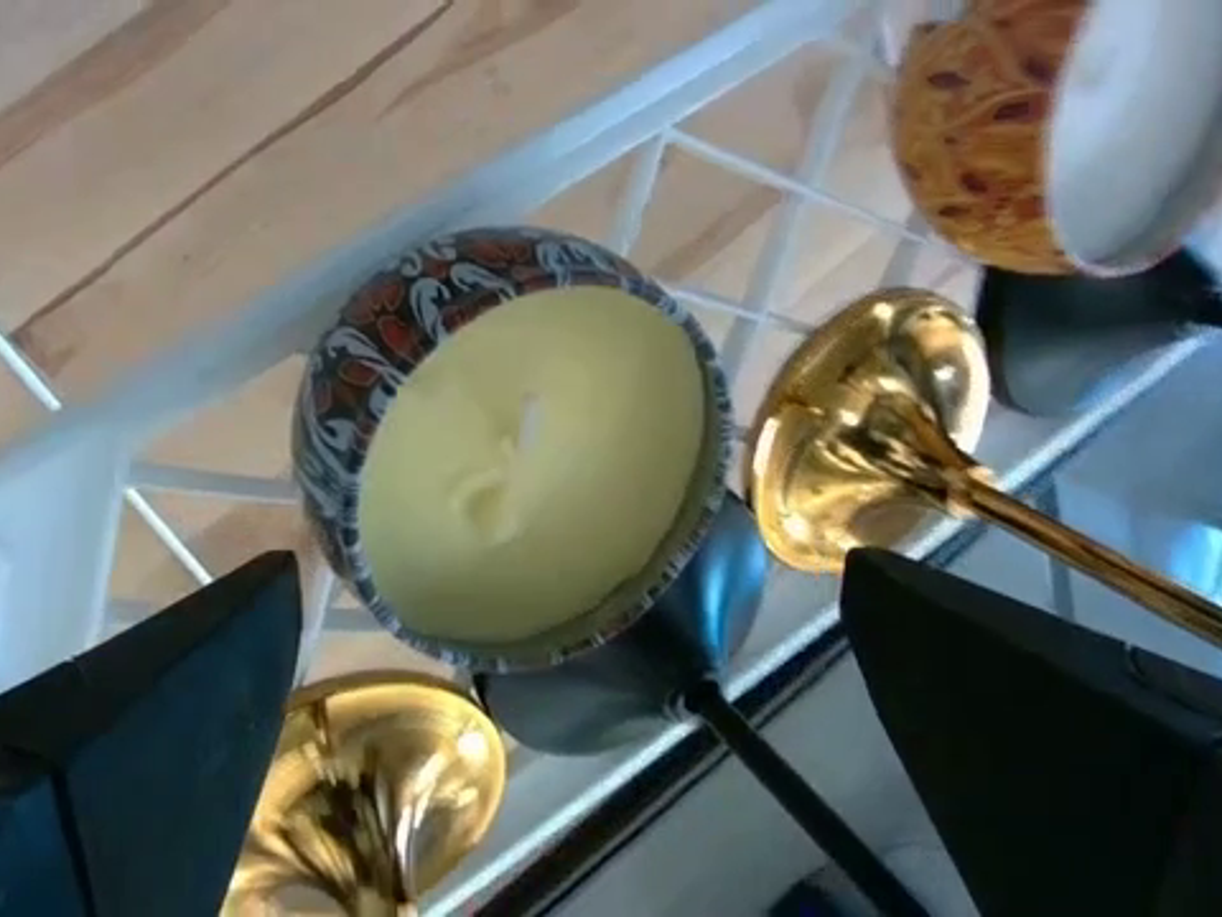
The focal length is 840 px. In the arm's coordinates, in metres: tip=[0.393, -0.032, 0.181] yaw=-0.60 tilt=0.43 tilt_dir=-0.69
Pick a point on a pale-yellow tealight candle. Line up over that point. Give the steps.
Pale-yellow tealight candle: pixel (533, 454)
Spot straight below the gripper: (537, 541)
Error right in the picture ≈ -0.001 m
Error up in the picture ≈ 0.014 m
Picture right, in the arm's axes = (cos(yaw), sin(yaw)) = (cos(-0.60), sin(-0.60)) = (0.825, -0.565)
Picture up, in the arm's axes = (-sin(yaw), cos(yaw)) = (0.565, 0.825)
Move = error right · picture right + error up · picture up = -0.001 · (0.825, -0.565) + 0.014 · (0.565, 0.825) = (0.007, 0.012) m
Target = tip + move = (0.393, -0.032) + (0.007, 0.012) = (0.400, -0.020) m
Distance to move = √(0.007² + 0.012²) = 0.014 m
Lined up before moving (within 0.02 m)? 0.014 < 0.02, so yes
